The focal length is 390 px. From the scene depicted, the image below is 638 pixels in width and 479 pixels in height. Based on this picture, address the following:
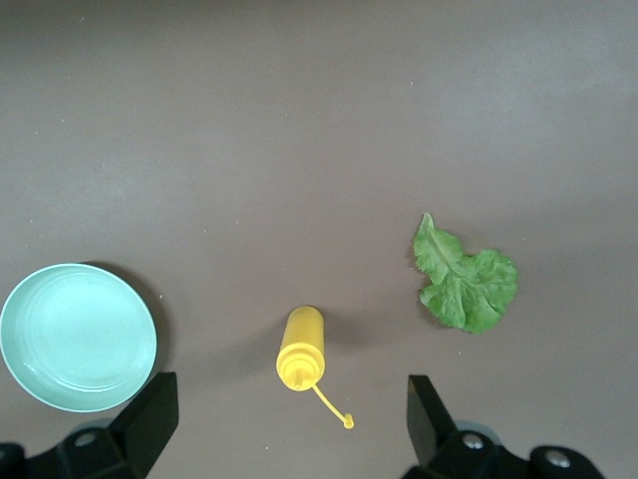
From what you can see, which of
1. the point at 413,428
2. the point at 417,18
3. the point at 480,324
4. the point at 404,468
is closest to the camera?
the point at 413,428

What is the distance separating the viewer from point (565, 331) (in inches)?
20.59

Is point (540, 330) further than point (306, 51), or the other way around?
point (540, 330)

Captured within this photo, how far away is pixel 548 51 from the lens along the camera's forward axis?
476 mm

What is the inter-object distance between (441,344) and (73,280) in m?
0.490

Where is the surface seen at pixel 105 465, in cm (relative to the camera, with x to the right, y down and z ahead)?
(-5.2, 5.5, 9.4)

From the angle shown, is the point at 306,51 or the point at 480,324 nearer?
the point at 306,51

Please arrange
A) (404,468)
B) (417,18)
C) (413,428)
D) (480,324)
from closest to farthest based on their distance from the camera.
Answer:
(413,428), (417,18), (480,324), (404,468)

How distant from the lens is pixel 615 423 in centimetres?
54.0

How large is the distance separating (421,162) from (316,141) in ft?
0.440

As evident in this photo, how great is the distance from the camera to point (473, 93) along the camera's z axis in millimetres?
483

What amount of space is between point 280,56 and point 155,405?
446 millimetres

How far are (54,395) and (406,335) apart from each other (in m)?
0.473

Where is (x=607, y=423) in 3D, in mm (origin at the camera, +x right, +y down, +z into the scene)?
(403, 258, 540)

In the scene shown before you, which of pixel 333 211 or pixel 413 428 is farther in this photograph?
pixel 333 211

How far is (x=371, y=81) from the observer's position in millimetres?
481

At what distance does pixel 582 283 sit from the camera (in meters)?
0.514

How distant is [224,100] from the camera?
48.4cm

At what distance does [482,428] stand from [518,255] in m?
0.248

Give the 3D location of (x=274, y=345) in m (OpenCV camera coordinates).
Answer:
(-0.060, 0.142, 0.525)

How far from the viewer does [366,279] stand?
514mm

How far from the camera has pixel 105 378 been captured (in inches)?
20.63

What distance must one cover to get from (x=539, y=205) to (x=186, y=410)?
0.545 meters
